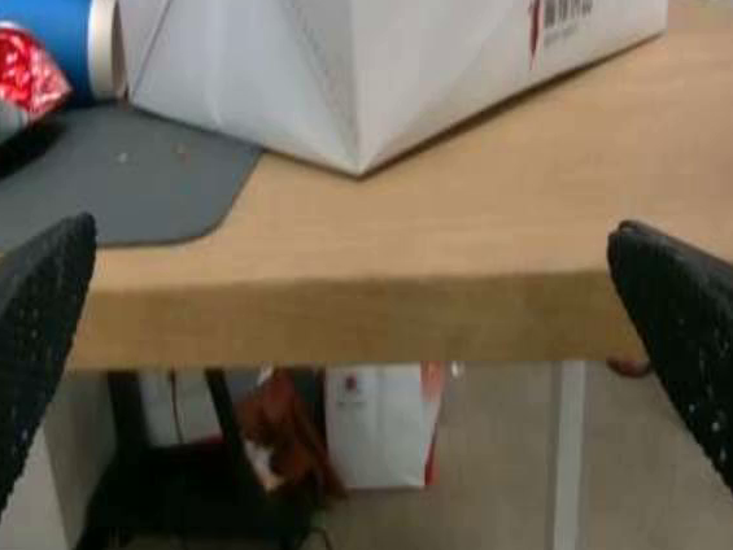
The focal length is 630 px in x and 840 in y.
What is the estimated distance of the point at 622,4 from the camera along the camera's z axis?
36.0 cm

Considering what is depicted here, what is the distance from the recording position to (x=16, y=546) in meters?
1.076

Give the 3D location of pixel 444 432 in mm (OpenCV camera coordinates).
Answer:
(160, 252, 1416)

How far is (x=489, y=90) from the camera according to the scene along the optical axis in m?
0.279

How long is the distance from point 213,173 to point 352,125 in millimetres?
62

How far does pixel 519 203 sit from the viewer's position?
0.672 feet

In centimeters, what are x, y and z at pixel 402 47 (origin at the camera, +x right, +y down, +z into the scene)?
(1.3, -6.4, 23.4)

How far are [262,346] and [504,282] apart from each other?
2.64 inches

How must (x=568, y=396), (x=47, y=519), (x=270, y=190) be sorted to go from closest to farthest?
(x=270, y=190) < (x=568, y=396) < (x=47, y=519)

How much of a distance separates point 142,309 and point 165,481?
3.597 ft

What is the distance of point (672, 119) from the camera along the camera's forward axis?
267 mm

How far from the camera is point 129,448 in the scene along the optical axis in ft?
3.763

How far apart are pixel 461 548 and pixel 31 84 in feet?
3.308

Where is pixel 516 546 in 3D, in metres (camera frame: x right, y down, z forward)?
(0.255, 0.351, 1.163)

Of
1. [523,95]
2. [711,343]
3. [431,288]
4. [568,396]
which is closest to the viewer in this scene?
[711,343]

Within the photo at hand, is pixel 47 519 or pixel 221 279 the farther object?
pixel 47 519

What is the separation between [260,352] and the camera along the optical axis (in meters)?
0.180

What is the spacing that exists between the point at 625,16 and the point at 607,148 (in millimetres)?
154

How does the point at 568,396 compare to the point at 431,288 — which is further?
the point at 568,396

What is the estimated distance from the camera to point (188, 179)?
0.249 m

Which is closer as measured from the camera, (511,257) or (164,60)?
(511,257)

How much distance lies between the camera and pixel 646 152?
23.7 cm

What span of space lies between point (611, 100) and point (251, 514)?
3.191ft
